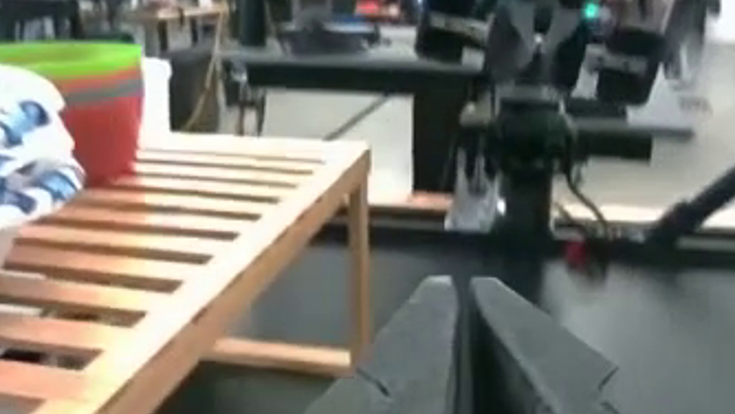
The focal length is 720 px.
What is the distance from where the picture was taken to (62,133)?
262 millimetres

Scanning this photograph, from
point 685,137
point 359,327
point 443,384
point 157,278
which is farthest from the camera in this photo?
point 685,137

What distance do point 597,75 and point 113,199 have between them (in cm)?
38.4

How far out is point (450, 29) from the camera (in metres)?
0.562

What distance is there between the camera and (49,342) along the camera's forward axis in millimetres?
232

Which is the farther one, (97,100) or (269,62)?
(269,62)

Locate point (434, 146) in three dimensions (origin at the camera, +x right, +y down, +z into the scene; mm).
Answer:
(117, -105, 1233)

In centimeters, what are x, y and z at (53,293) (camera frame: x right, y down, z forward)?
(-11.4, 3.1, 26.4)

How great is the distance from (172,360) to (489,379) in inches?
6.78

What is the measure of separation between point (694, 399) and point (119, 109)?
0.427 metres

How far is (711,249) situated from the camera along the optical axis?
73.4 cm

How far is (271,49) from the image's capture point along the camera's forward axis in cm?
129.4

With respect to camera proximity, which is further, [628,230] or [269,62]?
[269,62]

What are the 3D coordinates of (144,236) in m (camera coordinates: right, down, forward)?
(-0.099, 0.013, 0.322)

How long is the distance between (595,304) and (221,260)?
0.438 m

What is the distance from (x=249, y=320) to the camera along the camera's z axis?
618mm

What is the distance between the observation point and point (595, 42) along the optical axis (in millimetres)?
552

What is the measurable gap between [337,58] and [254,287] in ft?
3.190

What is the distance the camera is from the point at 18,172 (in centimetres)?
23.0

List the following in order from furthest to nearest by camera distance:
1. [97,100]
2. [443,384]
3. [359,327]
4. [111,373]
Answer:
[359,327] > [97,100] > [111,373] > [443,384]

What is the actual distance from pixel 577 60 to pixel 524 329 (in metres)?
0.505

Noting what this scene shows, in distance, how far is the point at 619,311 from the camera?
0.625 m

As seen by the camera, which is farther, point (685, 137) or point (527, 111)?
point (685, 137)
